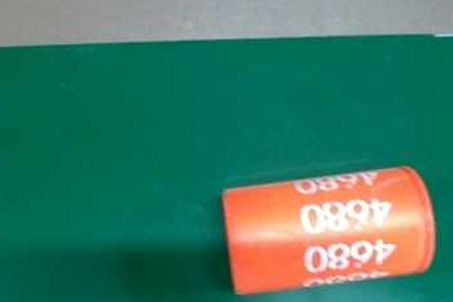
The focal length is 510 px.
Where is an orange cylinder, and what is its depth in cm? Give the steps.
Position in the image: (339, 229)
Endpoints: (227, 242), (433, 217)
Span in the image = √((433 - 227)² + (242 - 217)²) = 208 px
Actual span ≈ 8.5 cm
Distance = focal length × actual span / span in the image = 510 × 8.5 / 208 = 20.8 cm
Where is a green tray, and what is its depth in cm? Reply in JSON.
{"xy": [72, 168], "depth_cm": 23.8}
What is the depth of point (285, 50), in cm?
22.8
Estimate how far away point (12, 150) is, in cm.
23.8
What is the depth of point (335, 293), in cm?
23.9
